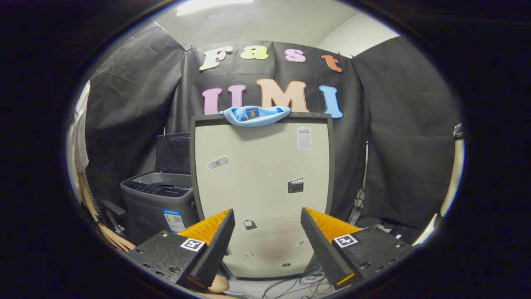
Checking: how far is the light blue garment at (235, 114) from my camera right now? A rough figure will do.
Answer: 299 millimeters
